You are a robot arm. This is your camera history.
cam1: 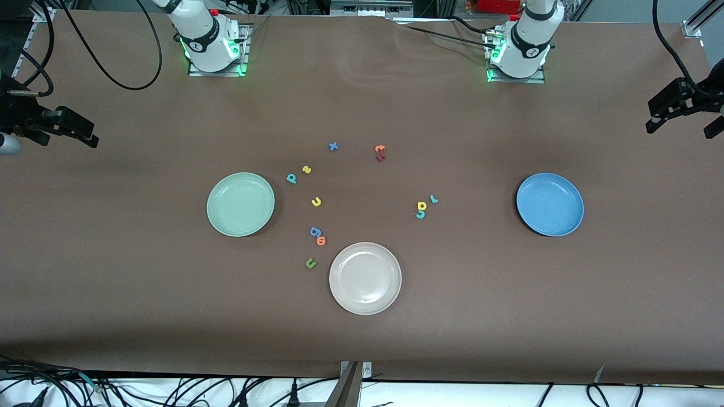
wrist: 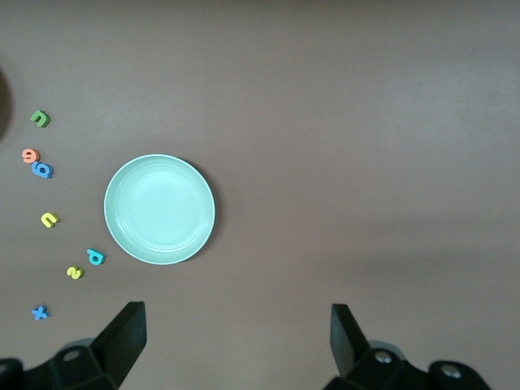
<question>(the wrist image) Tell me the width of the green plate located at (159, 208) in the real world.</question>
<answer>20.0 cm.</answer>
